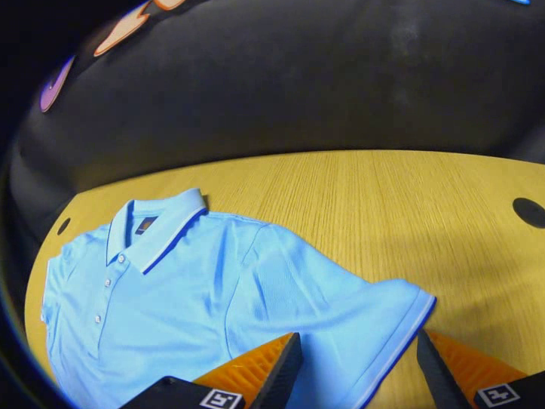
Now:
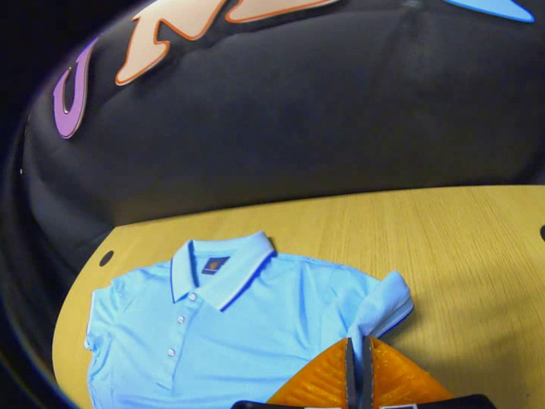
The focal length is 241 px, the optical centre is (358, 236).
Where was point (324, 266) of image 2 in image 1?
[251, 224]
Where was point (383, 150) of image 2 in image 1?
[342, 106]
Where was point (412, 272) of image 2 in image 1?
[360, 235]
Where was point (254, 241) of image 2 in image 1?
[186, 197]
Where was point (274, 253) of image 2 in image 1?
[205, 210]
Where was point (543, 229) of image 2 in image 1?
[516, 202]
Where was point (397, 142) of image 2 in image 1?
[358, 98]
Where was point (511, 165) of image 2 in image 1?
[485, 137]
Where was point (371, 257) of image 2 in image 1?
[310, 216]
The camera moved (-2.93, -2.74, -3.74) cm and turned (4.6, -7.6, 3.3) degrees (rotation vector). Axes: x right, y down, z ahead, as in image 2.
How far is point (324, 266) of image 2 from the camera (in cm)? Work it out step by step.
Same point in image 1: (251, 224)
Lens distortion: too large to triangulate
Depth by eye ≈ 26.1 cm
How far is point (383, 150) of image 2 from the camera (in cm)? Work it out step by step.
Same point in image 1: (342, 106)
Lens distortion: too large to triangulate
Depth by eye ≈ 31.3 cm
